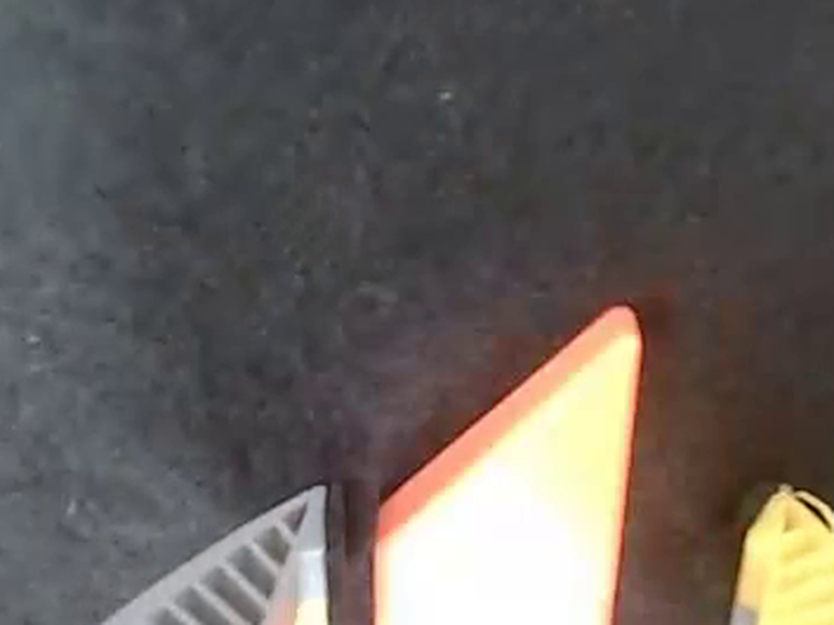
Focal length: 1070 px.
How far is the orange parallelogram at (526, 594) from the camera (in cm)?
11.9
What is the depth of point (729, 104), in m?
0.101
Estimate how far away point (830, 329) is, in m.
0.110
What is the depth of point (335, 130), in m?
0.103
